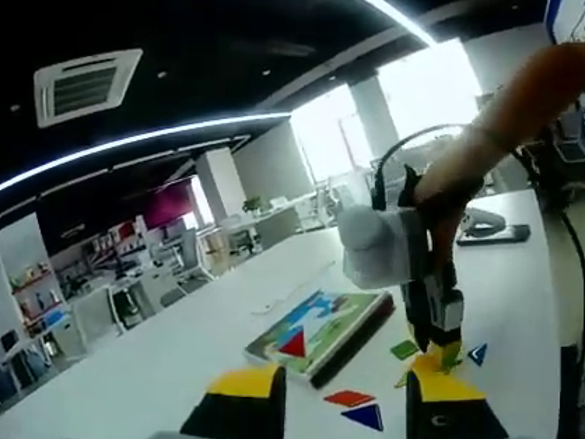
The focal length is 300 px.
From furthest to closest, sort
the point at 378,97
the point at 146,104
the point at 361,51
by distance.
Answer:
the point at 378,97
the point at 361,51
the point at 146,104

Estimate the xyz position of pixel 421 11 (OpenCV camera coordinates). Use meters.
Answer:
(1.366, -2.439, 2.534)

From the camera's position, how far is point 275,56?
10.376ft

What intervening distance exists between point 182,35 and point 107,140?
6.306 feet

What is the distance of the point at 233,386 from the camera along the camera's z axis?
9.3 cm

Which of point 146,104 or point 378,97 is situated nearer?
point 146,104

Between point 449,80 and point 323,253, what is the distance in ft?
11.875

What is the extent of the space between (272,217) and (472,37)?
3.969 meters

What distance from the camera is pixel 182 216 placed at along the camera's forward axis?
3.276m

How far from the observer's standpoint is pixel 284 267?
99.4 centimetres

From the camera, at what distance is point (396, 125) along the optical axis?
156.08 inches

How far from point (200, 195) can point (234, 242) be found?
3.971ft

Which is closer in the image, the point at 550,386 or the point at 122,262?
the point at 550,386

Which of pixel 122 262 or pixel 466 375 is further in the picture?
pixel 122 262

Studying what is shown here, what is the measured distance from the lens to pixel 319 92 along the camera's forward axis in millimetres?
4547

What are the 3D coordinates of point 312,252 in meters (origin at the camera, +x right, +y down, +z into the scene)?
(0.073, 0.119, 1.060)

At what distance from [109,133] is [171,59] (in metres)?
1.419

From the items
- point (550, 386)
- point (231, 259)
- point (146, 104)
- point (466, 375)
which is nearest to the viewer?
point (550, 386)

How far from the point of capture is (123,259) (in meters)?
4.939

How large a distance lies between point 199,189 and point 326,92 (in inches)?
112.78

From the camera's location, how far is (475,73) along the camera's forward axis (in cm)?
298.7

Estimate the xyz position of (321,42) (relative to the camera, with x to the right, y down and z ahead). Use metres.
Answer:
(0.274, -2.173, 3.142)

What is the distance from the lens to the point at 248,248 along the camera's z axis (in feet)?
16.035
